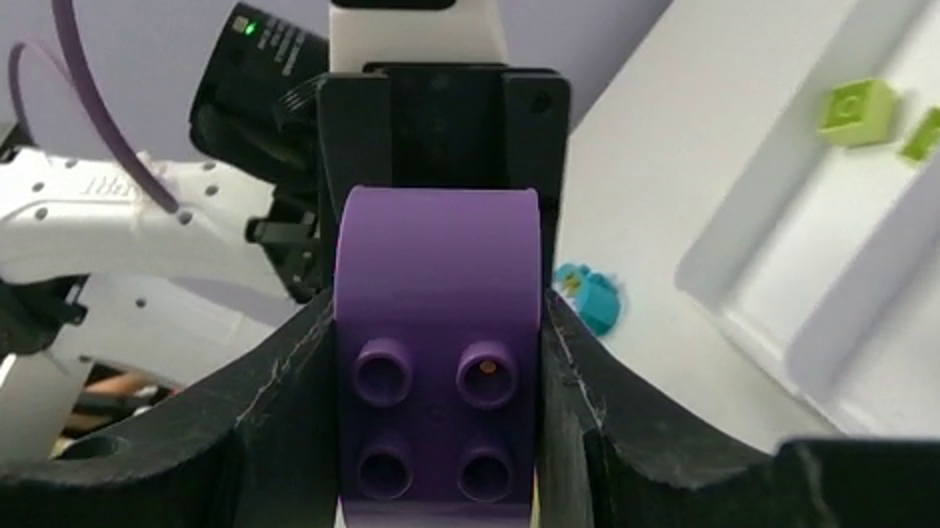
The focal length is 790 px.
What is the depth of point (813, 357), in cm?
39.5
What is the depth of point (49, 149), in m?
0.78
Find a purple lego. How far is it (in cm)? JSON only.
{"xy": [441, 289], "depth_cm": 12.3}
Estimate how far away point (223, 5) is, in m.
0.73
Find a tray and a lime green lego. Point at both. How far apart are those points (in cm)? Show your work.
Tray: pixel (853, 273), depth ≈ 38.5 cm
Lime green lego: pixel (859, 119), depth ≈ 44.8 cm
Offset across the image ≈ 9.0 cm
Depth offset = 44.8 - 38.5 = 6.3 cm
Total distance = √(offset across the image² + depth offset²) = √(9.0² + 6.3²) = 11.0 cm
